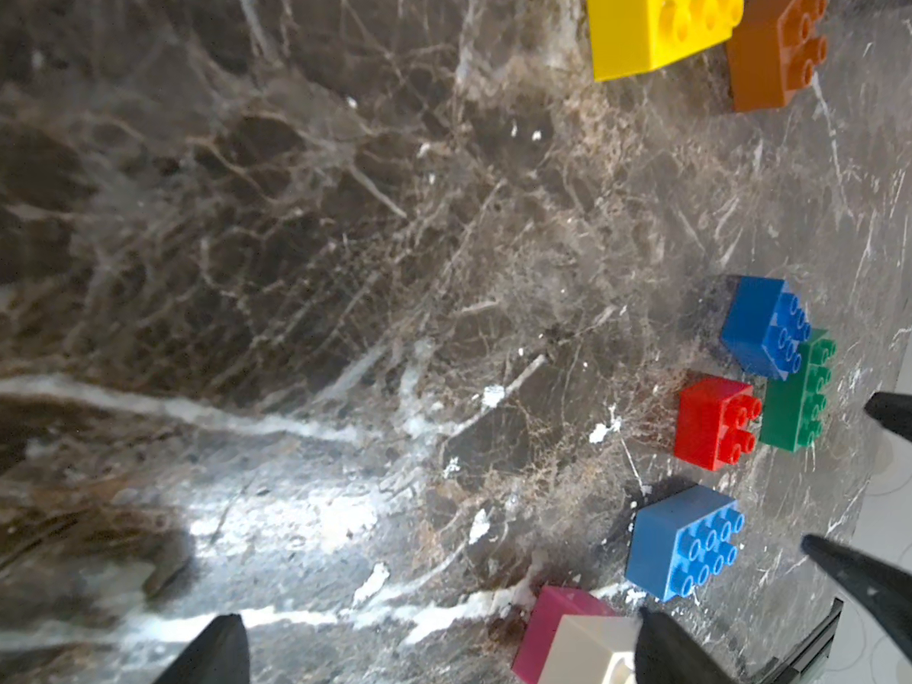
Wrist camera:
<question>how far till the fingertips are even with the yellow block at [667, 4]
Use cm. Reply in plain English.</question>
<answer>The along-axis distance from the fingertips to the yellow block at [667, 4] works out to 10.0 centimetres.</answer>
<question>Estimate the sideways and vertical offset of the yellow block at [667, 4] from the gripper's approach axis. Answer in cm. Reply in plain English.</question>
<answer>Aligning the claw with the yellow block at [667, 4] in gripper coordinates takes 6.1 centimetres right and 10.4 centimetres up.</answer>
